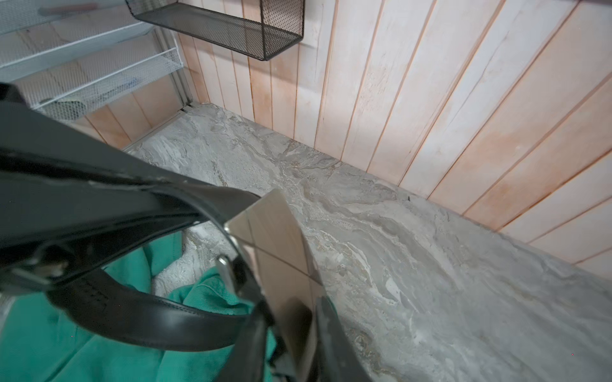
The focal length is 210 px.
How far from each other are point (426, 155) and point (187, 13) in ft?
1.87

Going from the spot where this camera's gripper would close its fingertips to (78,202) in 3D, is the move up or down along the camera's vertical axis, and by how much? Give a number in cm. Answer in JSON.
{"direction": "up", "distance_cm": 4.6}

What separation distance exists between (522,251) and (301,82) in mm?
540

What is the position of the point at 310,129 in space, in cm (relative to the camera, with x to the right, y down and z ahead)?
(4.3, -14.2, 55.4)

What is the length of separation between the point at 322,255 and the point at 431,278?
0.19 meters

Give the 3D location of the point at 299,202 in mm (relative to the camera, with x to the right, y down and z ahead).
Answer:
(11, 29, 473)

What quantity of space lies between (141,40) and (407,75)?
621 millimetres

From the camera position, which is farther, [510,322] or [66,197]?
[510,322]

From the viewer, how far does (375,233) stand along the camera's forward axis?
1.401 ft

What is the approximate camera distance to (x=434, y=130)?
15.72 inches

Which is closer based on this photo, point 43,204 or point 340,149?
point 43,204

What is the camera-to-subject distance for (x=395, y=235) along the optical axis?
1.392ft

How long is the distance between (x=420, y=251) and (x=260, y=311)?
418 mm

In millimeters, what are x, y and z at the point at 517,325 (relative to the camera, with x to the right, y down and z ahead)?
(351, 200, 334)

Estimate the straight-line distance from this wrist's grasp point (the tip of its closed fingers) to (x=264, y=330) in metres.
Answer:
0.03

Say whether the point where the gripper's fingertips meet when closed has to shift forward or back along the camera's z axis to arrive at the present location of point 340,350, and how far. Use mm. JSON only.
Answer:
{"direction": "back", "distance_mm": 31}

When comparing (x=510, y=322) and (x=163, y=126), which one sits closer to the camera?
(x=510, y=322)

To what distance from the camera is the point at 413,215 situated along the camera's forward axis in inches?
17.73

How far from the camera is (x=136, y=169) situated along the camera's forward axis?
0.09 metres

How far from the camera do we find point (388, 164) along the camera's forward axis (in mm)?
496

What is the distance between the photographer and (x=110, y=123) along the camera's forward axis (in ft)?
1.85

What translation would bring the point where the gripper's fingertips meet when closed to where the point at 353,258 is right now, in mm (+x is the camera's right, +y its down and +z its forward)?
(110, 71, 303)

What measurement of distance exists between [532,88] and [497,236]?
26.2cm

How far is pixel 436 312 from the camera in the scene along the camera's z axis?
1.128 ft

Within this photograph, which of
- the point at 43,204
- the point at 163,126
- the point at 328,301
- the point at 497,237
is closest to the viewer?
the point at 43,204

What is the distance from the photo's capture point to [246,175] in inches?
20.54

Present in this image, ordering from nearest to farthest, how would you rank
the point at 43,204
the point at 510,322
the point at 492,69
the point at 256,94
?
1. the point at 43,204
2. the point at 492,69
3. the point at 510,322
4. the point at 256,94
